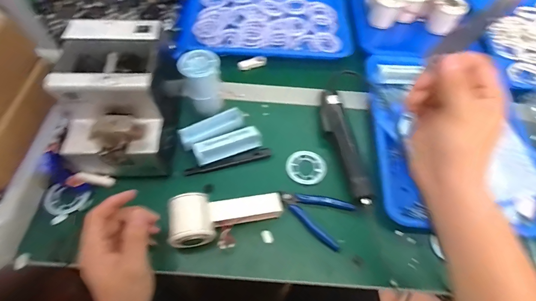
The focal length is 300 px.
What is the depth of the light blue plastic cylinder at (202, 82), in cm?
48.8
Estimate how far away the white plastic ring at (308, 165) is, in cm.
48.2
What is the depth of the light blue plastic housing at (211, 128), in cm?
48.6
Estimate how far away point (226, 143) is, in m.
0.467
